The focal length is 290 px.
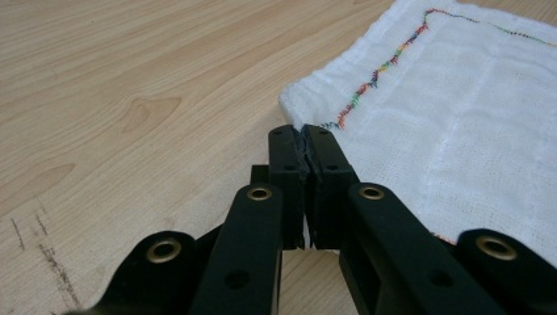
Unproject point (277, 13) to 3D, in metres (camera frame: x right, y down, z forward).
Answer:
(-0.001, -0.117, 0.230)

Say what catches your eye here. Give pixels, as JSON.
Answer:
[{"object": "fabric", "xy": [305, 106]}]

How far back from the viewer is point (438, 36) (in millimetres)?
230

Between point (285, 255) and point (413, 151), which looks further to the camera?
point (413, 151)

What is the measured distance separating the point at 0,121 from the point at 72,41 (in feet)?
0.239

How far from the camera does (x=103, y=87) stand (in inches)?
6.91

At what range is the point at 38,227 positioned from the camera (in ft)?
0.419

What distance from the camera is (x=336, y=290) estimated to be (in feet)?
0.401

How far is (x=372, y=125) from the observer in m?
0.174

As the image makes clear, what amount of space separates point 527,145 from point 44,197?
0.886 feet

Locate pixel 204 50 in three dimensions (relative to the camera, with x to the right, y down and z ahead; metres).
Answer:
(-0.052, -0.075, 0.200)

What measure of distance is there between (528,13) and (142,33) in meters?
0.335

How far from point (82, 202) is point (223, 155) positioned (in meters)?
0.071

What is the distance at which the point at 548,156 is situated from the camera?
0.171m

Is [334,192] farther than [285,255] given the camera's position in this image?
No

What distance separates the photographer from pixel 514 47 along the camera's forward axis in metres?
0.230

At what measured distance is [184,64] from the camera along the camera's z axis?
0.626 ft

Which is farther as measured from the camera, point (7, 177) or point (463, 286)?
point (7, 177)
